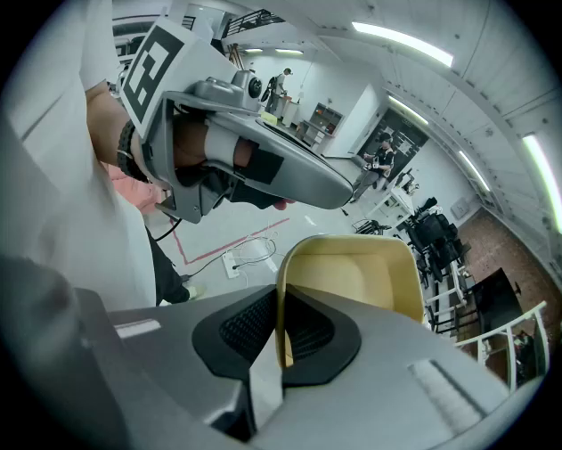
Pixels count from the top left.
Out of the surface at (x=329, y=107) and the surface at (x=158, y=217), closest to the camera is the surface at (x=158, y=217).
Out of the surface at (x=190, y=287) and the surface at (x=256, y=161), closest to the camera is the surface at (x=256, y=161).
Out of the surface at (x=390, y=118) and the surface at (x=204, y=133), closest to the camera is the surface at (x=204, y=133).
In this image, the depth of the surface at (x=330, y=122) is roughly 2.914 m.
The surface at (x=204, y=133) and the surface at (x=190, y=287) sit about 1.142 m from each other.
